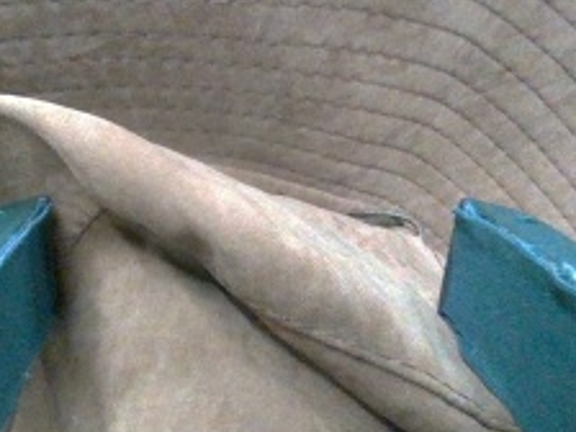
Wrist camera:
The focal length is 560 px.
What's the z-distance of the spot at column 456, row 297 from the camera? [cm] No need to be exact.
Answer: around 10 cm
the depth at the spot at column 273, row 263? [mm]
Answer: around 84 mm
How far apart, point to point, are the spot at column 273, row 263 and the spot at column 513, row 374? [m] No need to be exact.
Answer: around 0.04 m
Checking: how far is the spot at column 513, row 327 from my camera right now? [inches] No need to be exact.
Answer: around 3 in
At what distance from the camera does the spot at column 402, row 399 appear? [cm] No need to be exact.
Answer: around 9 cm
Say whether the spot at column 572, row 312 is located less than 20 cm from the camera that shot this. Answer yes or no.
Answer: yes
